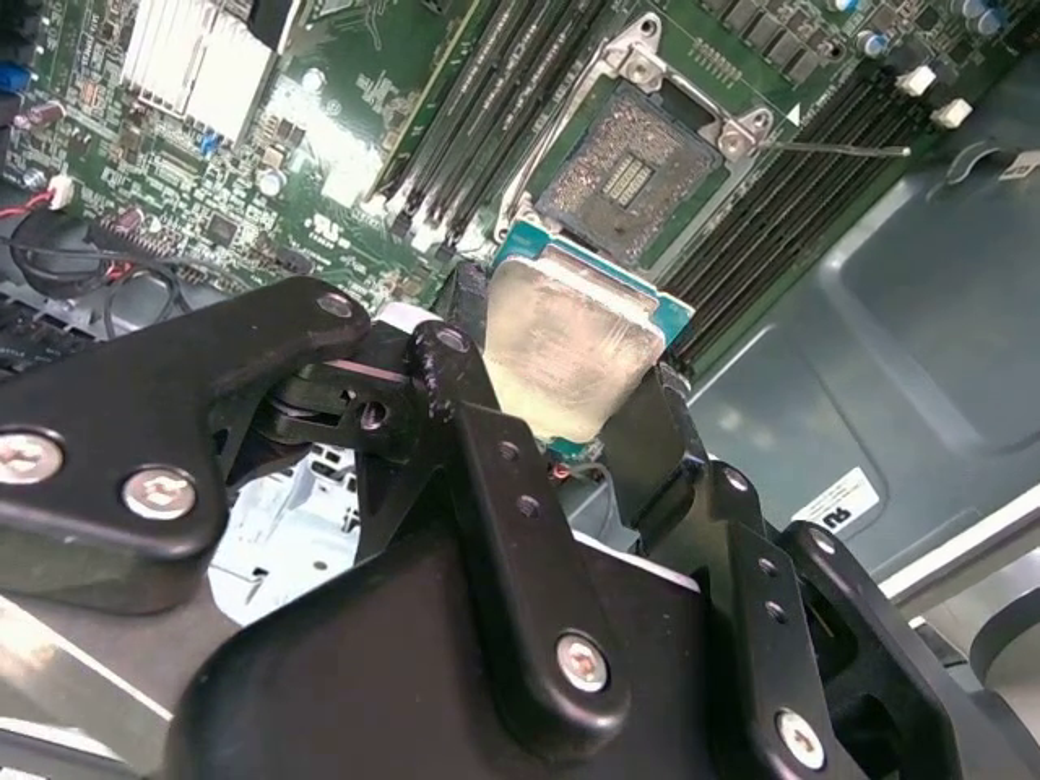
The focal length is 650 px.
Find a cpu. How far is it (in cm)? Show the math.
Pixel: (571, 345)
Opposite edges: (487, 298), (636, 385)
Span in the image = sqrt((636 - 487)^2 + (385 - 298)^2) = 173 px
Real span: about 4.0 cm
Depth = focal length * real span / span in the image = 650 * 4.0 / 173 = 15.0 cm
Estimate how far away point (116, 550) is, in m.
0.055
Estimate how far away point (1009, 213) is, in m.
0.213
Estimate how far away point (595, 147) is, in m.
0.250
